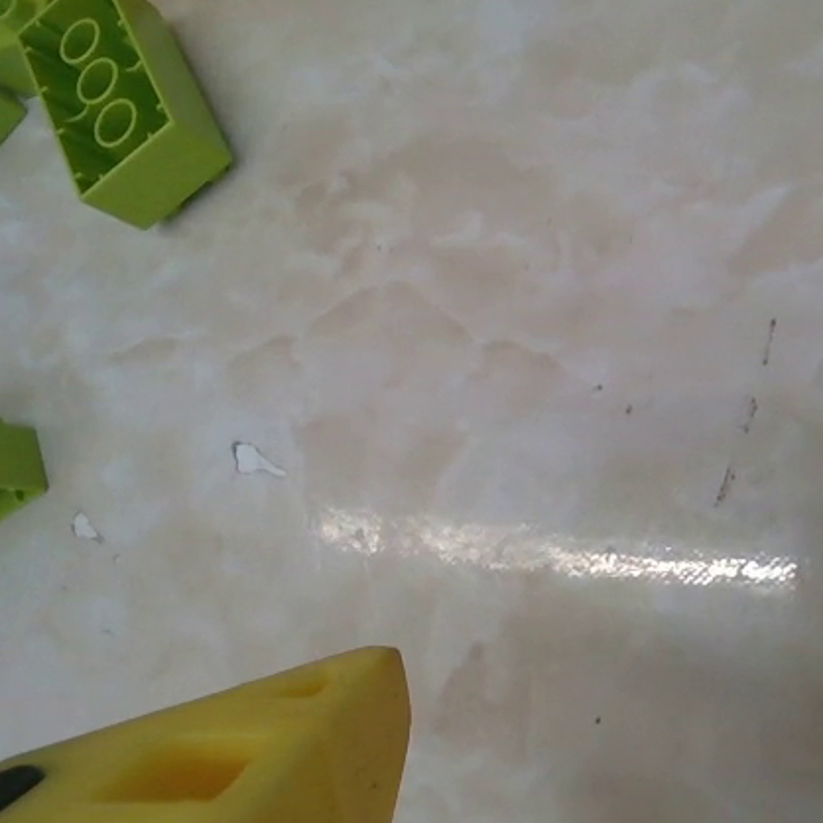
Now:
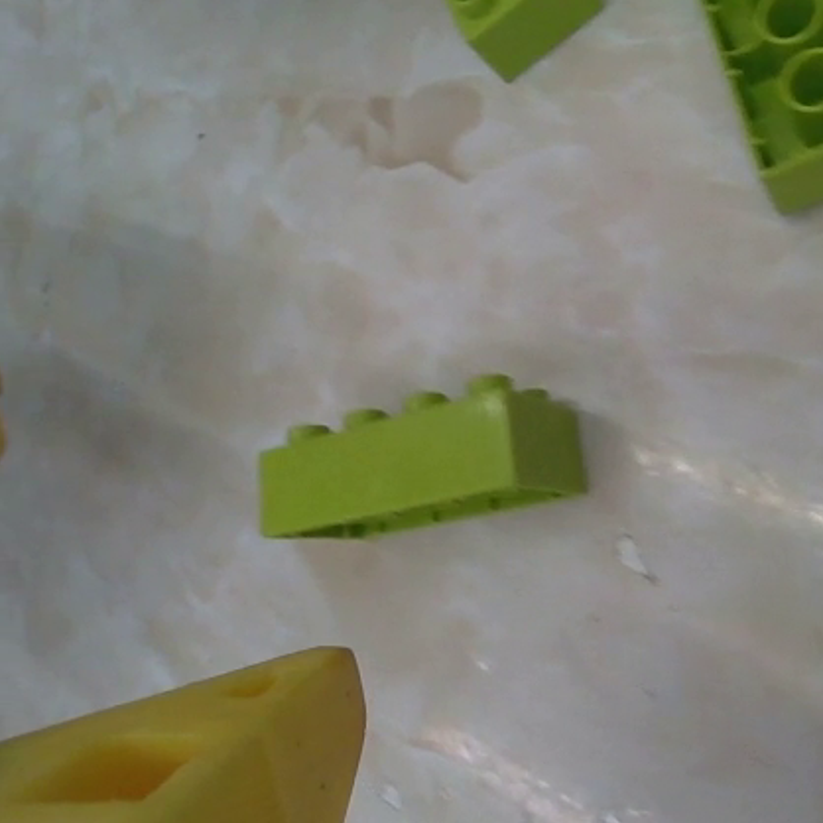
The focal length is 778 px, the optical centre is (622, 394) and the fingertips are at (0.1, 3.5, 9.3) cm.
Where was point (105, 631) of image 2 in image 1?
out of view
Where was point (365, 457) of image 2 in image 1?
out of view
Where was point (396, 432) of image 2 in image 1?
out of view
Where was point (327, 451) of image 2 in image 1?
out of view
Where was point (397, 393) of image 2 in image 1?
out of view
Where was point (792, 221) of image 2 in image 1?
[162, 234]
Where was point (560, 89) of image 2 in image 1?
[3, 183]
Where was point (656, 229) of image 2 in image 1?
[76, 269]
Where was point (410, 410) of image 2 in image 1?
out of view
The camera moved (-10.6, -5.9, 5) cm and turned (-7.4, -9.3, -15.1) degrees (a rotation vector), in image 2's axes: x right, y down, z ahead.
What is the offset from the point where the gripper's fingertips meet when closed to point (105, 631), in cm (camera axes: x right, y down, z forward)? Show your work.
Same point in image 1: out of view, so can't triangulate
Depth ≈ 22.3 cm
Right of the camera ≈ -15.1 cm
Down from the camera ≈ 6.9 cm
Offset = (right, down, depth) - fingertips = (-15.1, 6.9, 22.3) - (0.1, 3.5, 9.3) = (-15.2, 3.4, 13.0) cm
Is that point where the fingertips would close? no
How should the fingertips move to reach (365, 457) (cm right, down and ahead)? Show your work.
Same point in image 1: out of view, so can't triangulate
Depth ≈ 15.8 cm
Right of the camera = (x - centre x) * depth / focal length = (365 - 622) * 15.8 / 778 = -5.2 cm
Down from the camera = (y - centre y) * depth / focal length = (457 - 394) * 15.8 / 778 = 1.3 cm
Offset = (right, down, depth) - fingertips = (-5.2, 1.3, 15.8) - (0.1, 3.5, 9.3) = (-5.3, -2.2, 6.5) cm
Is that point where the fingertips would close? no
